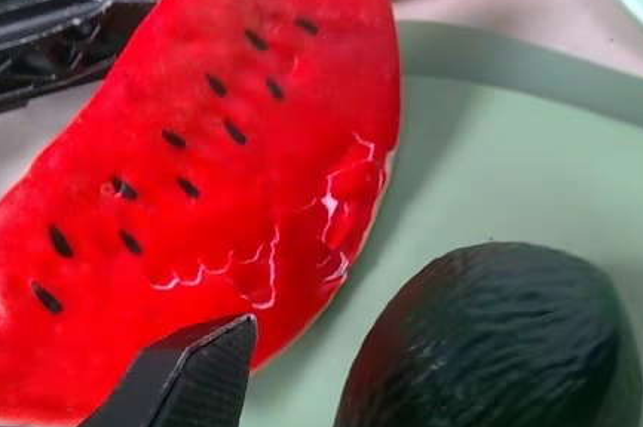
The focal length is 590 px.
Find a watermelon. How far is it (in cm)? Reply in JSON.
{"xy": [210, 190], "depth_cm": 15.2}
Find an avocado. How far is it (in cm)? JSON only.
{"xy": [486, 424], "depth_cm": 9.7}
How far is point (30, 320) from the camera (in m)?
0.138
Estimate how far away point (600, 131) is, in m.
0.169
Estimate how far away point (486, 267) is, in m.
0.113
